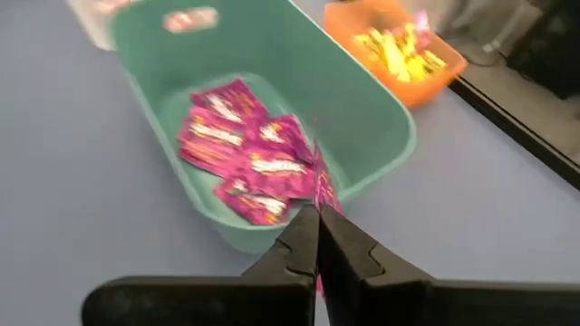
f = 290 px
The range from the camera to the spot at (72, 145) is 32 centimeters.
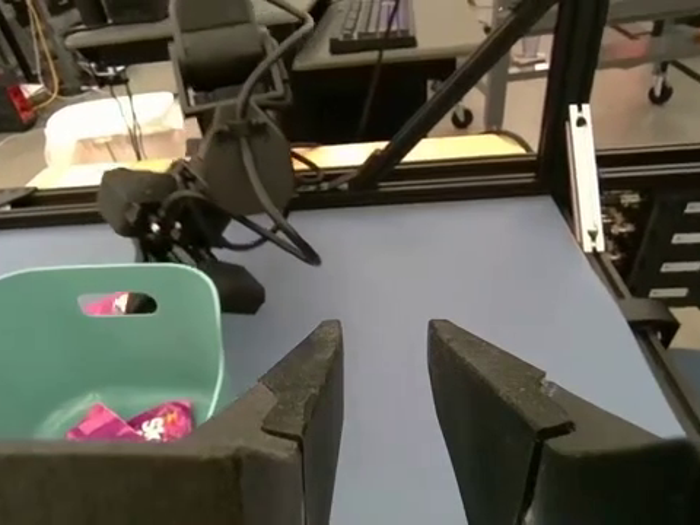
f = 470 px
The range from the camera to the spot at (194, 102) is 35 centimeters.
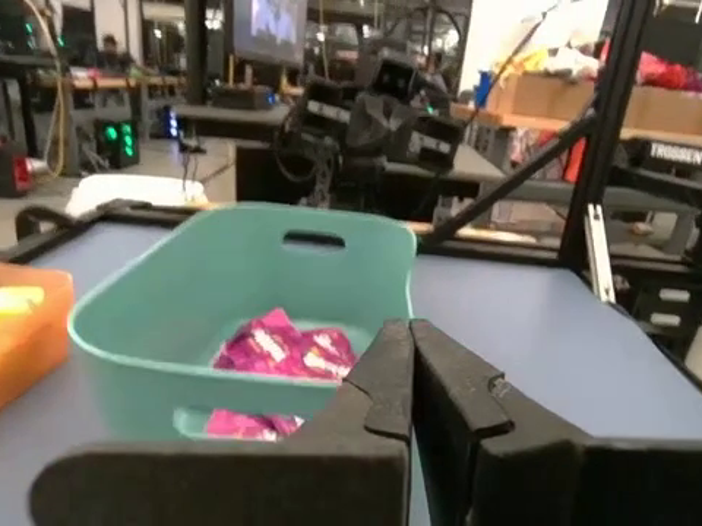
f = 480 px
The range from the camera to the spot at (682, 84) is 245 centimeters.
